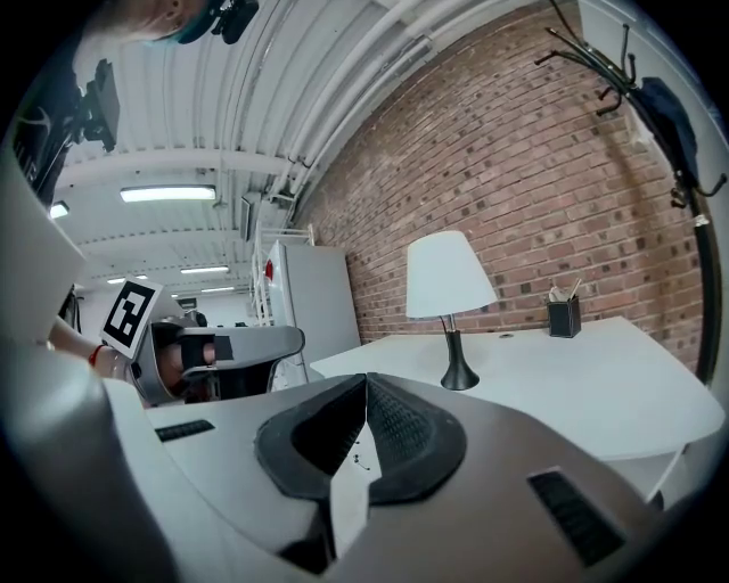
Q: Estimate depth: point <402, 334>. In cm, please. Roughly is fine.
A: 110 centimeters
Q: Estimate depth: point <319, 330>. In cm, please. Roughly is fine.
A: 116 centimeters
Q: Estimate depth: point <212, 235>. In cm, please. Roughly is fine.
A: 266 centimeters
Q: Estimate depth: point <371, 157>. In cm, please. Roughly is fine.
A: 115 centimeters
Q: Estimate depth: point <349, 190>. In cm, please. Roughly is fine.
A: 141 centimeters
